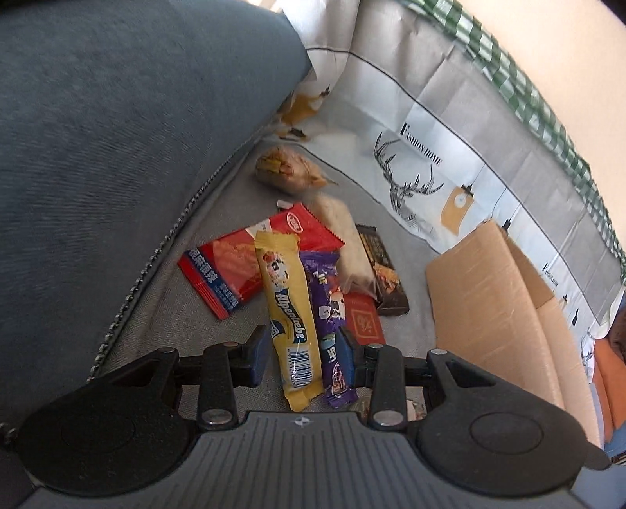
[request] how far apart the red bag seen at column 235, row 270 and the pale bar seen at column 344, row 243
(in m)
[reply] From the red bag seen at column 235, row 270 to the pale bar seen at column 344, row 243 it is 0.118 metres.
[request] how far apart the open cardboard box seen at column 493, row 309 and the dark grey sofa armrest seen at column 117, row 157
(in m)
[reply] From the open cardboard box seen at column 493, row 309 to the dark grey sofa armrest seen at column 117, row 157 it is 0.339 metres.
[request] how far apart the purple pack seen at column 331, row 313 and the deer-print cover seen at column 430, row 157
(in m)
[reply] From the purple pack seen at column 331, row 313 to the deer-print cover seen at column 430, row 157 it is 0.502 metres.
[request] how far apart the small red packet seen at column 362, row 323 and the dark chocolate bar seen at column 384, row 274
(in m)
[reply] From the small red packet seen at column 362, row 323 to the dark chocolate bar seen at column 384, row 274 it is 0.078 metres.
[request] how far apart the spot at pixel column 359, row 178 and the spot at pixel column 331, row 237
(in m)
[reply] From the spot at pixel column 359, row 178 to the spot at pixel column 331, row 237 it is 0.219 metres.
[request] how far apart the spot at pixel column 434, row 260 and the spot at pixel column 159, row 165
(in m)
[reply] From the spot at pixel column 434, row 260 to the spot at pixel column 159, row 165 it is 0.402 metres.
